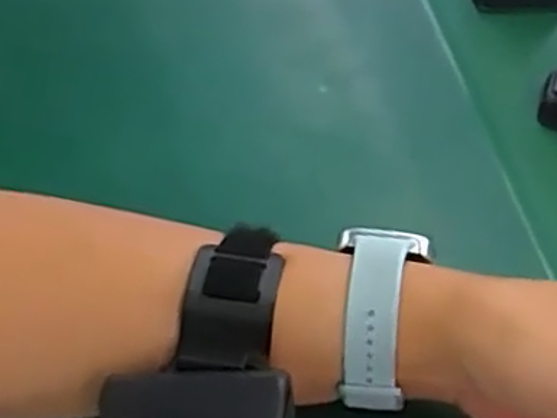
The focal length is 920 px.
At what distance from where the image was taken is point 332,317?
14.29 inches

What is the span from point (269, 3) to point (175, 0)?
0.062 meters

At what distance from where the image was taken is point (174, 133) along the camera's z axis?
0.513 meters

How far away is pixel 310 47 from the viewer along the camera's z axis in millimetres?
563

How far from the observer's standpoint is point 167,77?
0.538 meters

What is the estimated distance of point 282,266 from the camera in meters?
0.371

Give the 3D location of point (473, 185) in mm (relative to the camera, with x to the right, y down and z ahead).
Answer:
(110, -13, 503)

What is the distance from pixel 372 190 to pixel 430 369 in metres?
0.166

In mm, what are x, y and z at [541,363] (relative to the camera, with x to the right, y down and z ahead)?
(91, 53, 311)

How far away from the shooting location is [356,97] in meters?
0.538

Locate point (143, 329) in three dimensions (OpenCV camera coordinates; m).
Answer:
(-0.051, 0.046, 0.366)

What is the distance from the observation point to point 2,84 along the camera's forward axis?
1.741 ft

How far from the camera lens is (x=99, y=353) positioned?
36.8 centimetres

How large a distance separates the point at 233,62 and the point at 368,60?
0.082m

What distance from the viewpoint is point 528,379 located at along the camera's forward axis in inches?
12.40
